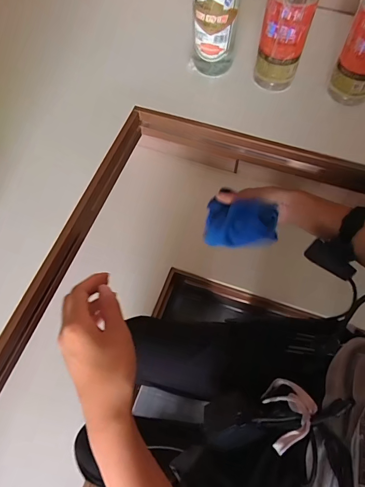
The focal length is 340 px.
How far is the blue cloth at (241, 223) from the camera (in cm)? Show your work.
Endpoints: (205, 223), (277, 223)
Actual size ~ 12.1 cm
Size in pixels = 277 - 205 = 72 px
Distance from the camera = focal length * actual size / size in pixels = 340 * 12.1 / 72 = 57.1 cm
